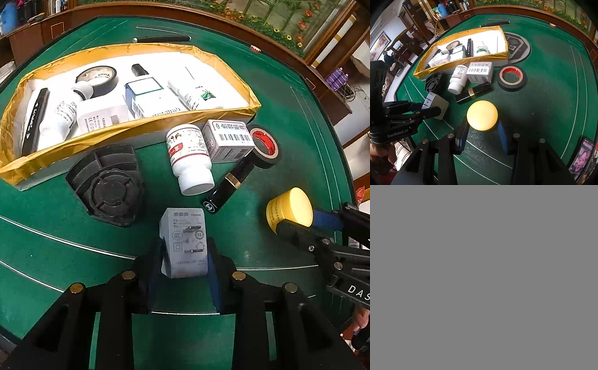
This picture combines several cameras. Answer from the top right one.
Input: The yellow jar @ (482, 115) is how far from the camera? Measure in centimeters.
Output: 10.5 centimeters.
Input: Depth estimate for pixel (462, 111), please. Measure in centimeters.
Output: 17.3 centimeters.
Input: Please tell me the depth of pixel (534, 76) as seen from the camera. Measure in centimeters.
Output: 16.7 centimeters.
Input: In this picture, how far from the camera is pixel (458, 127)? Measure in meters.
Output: 0.091 meters.
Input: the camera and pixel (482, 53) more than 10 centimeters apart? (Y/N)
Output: Y.
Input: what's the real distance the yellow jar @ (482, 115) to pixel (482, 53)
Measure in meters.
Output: 0.138 meters.
